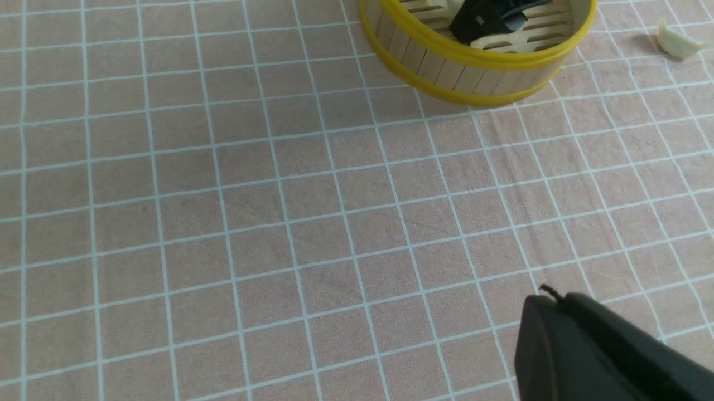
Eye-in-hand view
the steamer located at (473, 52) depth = 44 centimeters
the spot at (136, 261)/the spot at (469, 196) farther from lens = The spot at (469, 196)
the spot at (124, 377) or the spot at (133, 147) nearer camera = The spot at (124, 377)
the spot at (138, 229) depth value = 40 centimeters
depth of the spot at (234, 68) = 48 centimeters
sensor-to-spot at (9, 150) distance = 41 centimeters
